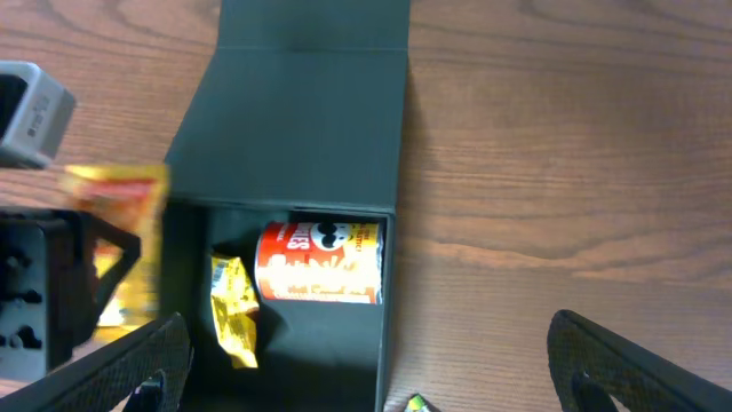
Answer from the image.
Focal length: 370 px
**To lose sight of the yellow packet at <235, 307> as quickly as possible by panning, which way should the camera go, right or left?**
right

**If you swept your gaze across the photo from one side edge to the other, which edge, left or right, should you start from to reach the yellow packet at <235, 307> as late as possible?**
right

